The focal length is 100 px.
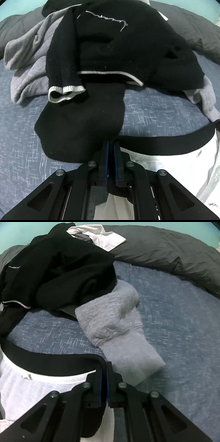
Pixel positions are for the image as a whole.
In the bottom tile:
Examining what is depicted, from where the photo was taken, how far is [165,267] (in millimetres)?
330

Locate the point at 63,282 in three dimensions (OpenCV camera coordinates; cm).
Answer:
(-8.0, -8.7, 15.3)

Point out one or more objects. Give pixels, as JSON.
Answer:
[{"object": "white garment", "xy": [19, 388]}]

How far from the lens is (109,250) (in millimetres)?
310

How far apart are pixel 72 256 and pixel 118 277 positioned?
163mm

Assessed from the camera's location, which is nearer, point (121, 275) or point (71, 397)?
point (71, 397)

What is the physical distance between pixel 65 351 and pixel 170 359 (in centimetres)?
17.0

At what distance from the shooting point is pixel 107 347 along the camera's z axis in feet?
0.478

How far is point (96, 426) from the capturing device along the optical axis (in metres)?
0.077

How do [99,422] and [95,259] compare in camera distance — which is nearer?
[99,422]

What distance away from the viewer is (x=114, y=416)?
0.100 m

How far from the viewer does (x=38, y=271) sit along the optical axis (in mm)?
149

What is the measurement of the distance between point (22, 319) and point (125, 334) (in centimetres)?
24.2

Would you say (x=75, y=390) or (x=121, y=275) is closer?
(x=75, y=390)

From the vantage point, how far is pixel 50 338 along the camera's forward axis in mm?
162

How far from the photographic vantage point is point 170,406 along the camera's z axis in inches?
1.86

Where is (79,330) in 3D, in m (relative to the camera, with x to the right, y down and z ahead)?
(-0.051, -0.002, 0.173)

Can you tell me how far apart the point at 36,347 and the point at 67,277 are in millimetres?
136
